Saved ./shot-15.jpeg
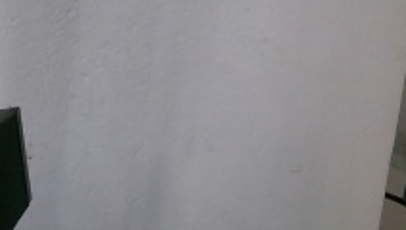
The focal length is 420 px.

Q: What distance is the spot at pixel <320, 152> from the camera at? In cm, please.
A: 26.0 cm
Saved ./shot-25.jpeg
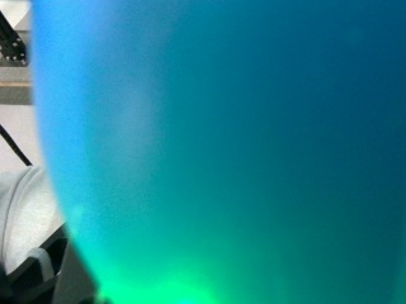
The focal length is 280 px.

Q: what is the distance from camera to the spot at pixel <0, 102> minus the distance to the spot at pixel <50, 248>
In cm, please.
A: 135.8 cm
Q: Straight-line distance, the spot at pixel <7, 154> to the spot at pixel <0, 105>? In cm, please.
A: 31.1 cm
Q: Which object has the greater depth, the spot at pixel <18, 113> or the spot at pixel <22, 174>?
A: The spot at pixel <18, 113>
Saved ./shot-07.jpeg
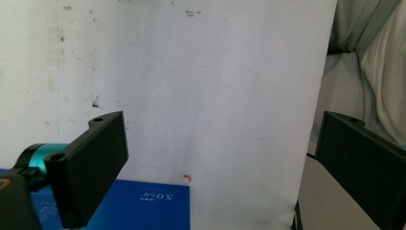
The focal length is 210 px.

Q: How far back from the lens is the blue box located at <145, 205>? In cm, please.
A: 20.8 cm
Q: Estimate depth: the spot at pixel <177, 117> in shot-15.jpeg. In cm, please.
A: 24.5 cm
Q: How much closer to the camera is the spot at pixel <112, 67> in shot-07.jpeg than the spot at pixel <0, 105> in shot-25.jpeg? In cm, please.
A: 118.8 cm
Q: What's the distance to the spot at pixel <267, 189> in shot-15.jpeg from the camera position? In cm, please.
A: 25.9 cm
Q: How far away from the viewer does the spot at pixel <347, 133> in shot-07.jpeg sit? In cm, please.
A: 8.2 cm
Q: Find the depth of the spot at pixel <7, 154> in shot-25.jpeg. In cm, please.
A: 127.3 cm
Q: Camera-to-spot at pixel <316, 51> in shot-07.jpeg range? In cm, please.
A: 24.0 cm
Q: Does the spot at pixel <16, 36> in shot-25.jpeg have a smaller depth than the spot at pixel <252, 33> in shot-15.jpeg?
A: No
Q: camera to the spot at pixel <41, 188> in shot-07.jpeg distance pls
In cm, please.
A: 6.4 cm
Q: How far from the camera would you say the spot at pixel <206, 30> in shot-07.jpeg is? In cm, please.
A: 22.7 cm
